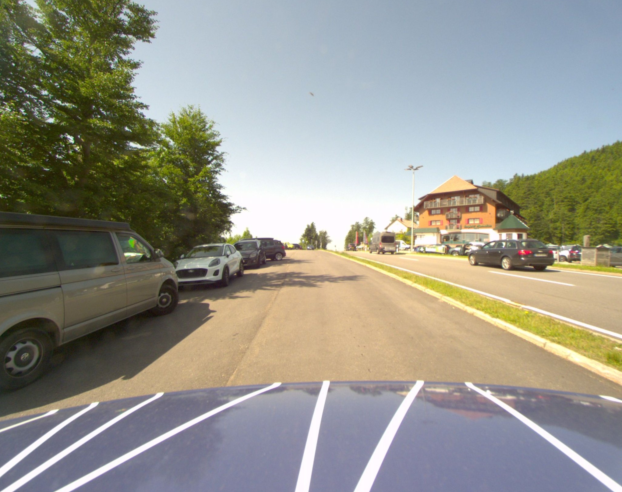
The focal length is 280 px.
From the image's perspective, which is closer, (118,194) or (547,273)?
(118,194)

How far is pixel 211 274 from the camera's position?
921cm

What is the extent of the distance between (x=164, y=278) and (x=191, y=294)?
11.3 feet

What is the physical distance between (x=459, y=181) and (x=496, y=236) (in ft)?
51.2

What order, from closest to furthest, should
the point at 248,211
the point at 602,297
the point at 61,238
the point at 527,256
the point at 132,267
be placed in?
1. the point at 61,238
2. the point at 132,267
3. the point at 602,297
4. the point at 527,256
5. the point at 248,211

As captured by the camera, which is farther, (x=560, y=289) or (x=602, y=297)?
(x=560, y=289)

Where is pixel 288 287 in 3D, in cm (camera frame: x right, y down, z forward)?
(-72, 142, 964)

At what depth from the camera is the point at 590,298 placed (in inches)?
261

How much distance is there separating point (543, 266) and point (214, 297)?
12.3 metres

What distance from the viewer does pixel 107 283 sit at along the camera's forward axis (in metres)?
4.67

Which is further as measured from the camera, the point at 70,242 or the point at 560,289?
the point at 560,289

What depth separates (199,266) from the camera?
937 centimetres

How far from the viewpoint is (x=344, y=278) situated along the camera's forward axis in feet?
37.6

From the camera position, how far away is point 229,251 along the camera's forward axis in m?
11.5

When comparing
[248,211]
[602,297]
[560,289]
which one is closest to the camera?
[602,297]

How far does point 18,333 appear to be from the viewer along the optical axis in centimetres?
329

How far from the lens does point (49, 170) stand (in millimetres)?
7749

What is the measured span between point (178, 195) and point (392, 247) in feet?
74.3

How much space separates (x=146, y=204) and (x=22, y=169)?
3587 millimetres

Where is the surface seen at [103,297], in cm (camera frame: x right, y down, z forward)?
(-324, 80, 459)

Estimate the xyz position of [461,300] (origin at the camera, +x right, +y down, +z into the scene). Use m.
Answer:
(3.63, 1.29, 6.43)

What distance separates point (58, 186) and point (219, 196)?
9700 mm

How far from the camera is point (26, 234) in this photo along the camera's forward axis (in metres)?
3.58
